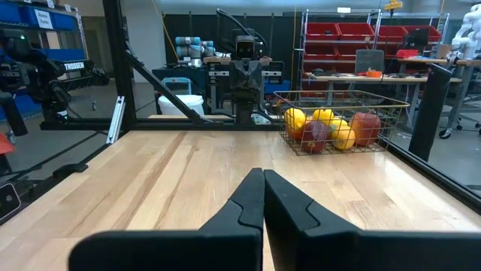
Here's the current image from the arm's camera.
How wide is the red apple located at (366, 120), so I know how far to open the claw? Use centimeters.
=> approximately 6.6 cm
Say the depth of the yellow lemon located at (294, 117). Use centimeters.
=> approximately 63.5 cm
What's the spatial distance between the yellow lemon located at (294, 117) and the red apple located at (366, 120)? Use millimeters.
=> approximately 179 mm
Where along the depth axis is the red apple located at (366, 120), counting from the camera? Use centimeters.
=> approximately 61.5 cm
